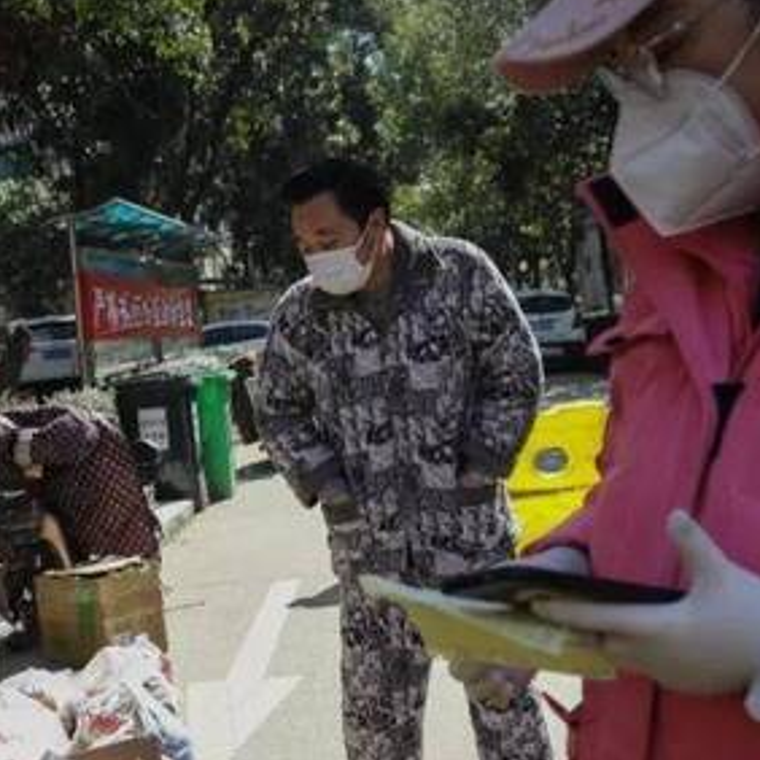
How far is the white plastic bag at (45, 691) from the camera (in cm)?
502.0
